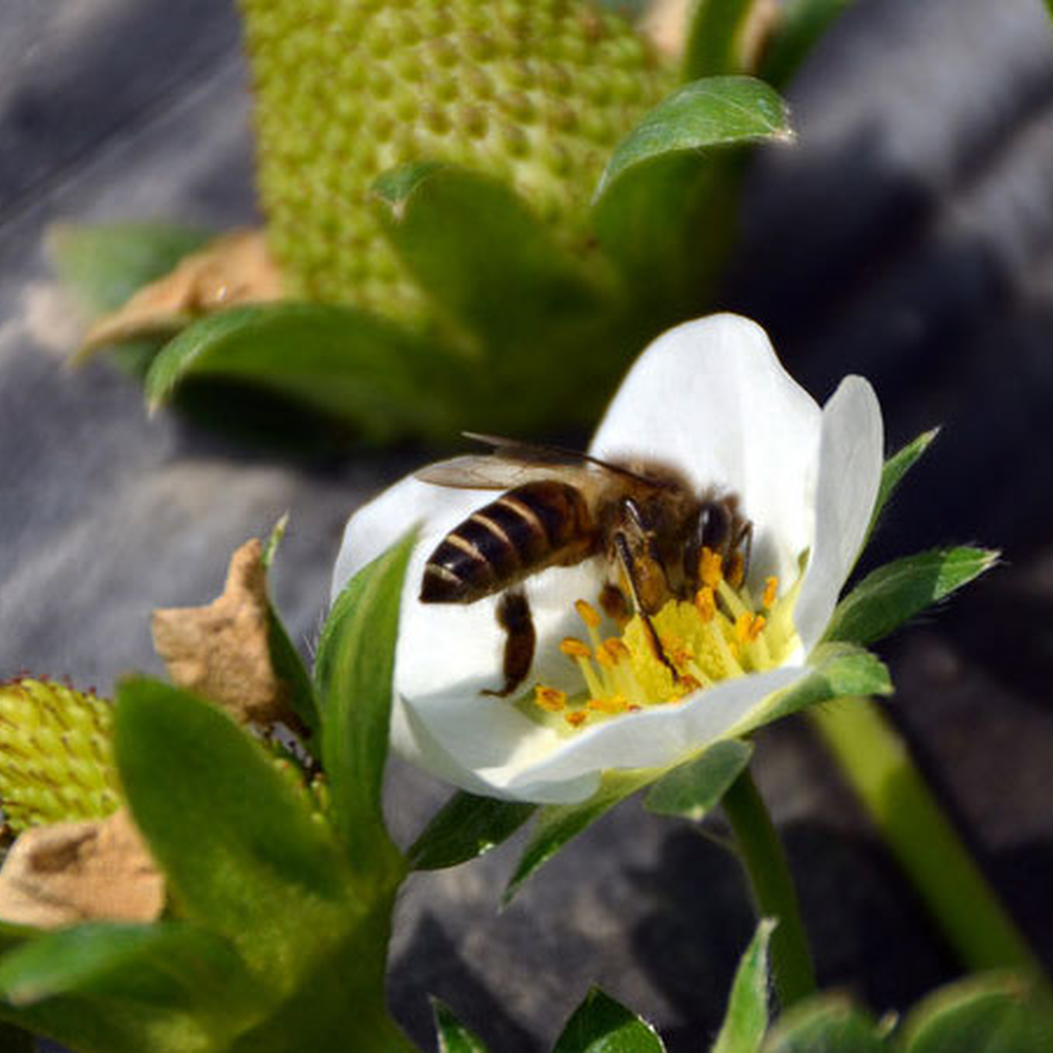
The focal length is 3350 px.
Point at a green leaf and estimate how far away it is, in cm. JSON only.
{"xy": [359, 689], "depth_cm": 11.1}
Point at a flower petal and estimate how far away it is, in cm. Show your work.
Position in the image: (581, 752)
Edge pixels: (408, 756), (806, 672)
Apparent size = √((806 - 408)² + (756 - 672)²) = 407 px
Physical size ≈ 1.4 cm
Distance = focal length · physical size / apparent size = 3350 · 1.4 / 407 = 11.5 cm
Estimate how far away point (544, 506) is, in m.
0.13
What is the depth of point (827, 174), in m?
0.17
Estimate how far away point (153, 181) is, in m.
0.17
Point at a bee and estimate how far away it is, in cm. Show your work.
Position in the image: (576, 532)
Edge pixels: (438, 544), (752, 527)
Apparent size = √((752 - 438)² + (544 - 527)²) = 314 px
Physical size ≈ 1.2 cm
Distance = focal length · physical size / apparent size = 3350 · 1.2 / 314 = 12.8 cm
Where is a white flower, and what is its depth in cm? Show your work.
Position in the image: (717, 445)
Edge pixels: (413, 759), (871, 389)
Apparent size = √((871 - 413)² + (759 - 389)²) = 589 px
Physical size ≈ 2.3 cm
Distance = focal length · physical size / apparent size = 3350 · 2.3 / 589 = 13.1 cm
